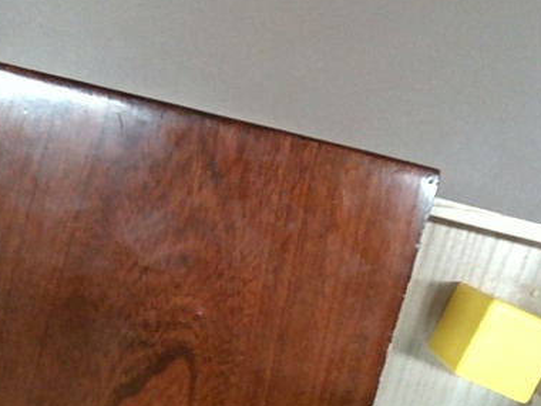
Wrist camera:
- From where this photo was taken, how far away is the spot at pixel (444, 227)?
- 36 centimeters.
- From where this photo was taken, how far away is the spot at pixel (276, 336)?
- 27 centimeters.
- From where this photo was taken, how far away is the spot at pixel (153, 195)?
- 27 centimeters.
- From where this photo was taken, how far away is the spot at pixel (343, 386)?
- 27 centimeters.
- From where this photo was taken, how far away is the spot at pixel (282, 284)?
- 27 centimeters.
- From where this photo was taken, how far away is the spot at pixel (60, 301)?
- 27 centimeters.
